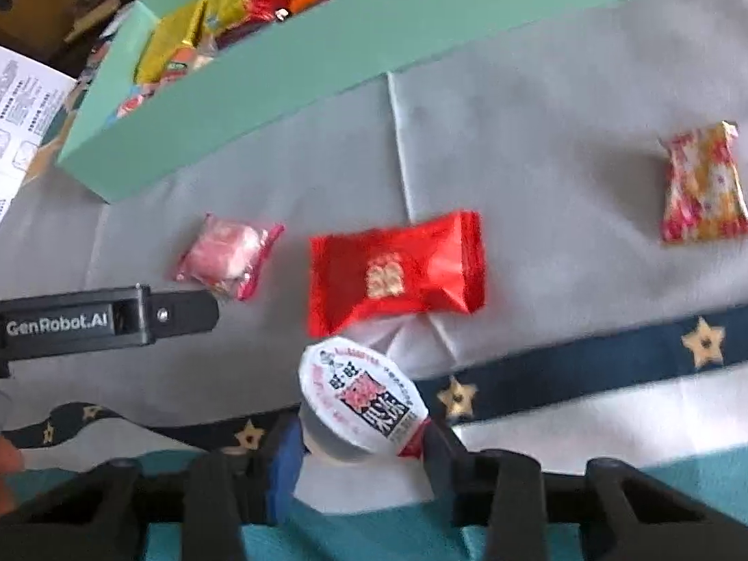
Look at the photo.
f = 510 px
With only the camera's flash as light, would the small floral candy at 703,187 receive more flash light than the pink candy at 230,256?
Yes
Going to the red packet at 399,272 after the pink candy at 230,256, would the gripper head right or left?
Right
If a zoomed-in crop is centered on the red packet at 399,272 and I want it on the small floral candy at 703,187 instead, which way do I slide the crop, left or right?
Right
To put a marker next to the small floral candy at 703,187 on the side nearest the pink candy at 230,256, should it go on the right or left of the small floral candy at 703,187 in the photo?
Left
If the items were numbered upward starting from the bottom of the picture, which of the small floral candy at 703,187 or the red packet at 399,272 gets the smaller number?
The red packet
